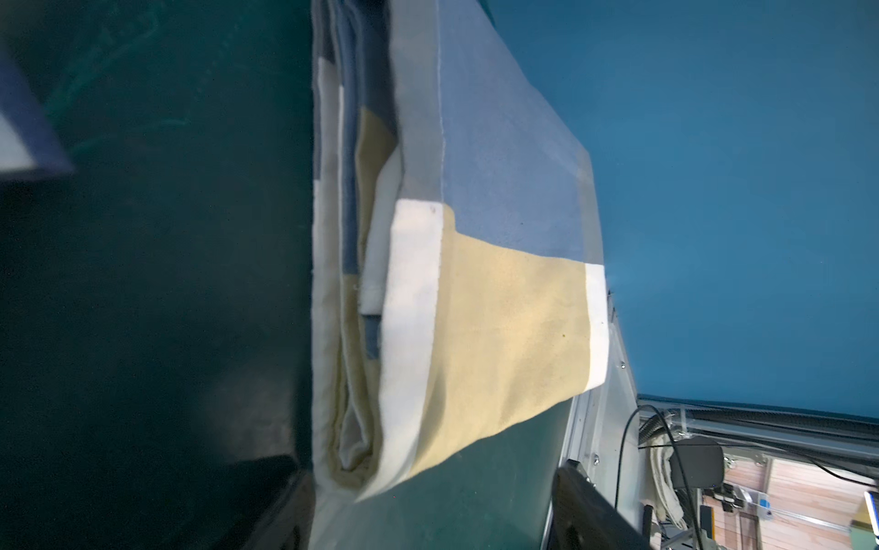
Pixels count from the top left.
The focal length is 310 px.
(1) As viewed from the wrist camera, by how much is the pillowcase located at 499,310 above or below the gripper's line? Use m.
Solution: 0.010 up
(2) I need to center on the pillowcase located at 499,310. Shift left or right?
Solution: right
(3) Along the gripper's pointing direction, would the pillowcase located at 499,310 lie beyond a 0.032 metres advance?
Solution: Yep.
